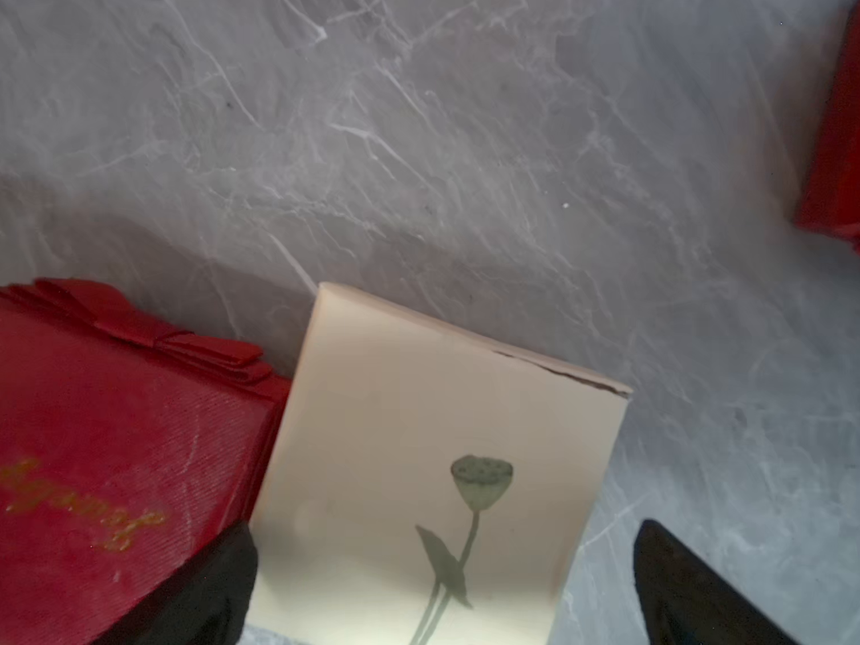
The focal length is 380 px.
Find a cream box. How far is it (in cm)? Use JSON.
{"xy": [410, 415], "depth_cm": 10.1}
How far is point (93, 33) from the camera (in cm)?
12.9
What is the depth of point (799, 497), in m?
0.143
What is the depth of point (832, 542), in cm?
14.4
